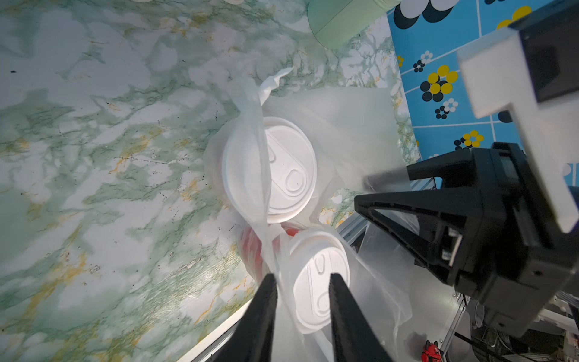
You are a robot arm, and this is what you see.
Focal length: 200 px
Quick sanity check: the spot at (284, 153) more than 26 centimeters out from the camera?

No

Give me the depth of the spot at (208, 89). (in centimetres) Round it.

31 centimeters

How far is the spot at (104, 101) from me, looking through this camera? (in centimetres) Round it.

24 centimeters

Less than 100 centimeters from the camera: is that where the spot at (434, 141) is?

Yes

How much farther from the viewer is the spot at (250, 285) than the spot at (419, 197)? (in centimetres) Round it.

20 centimeters

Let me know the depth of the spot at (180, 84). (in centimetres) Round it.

29 centimeters

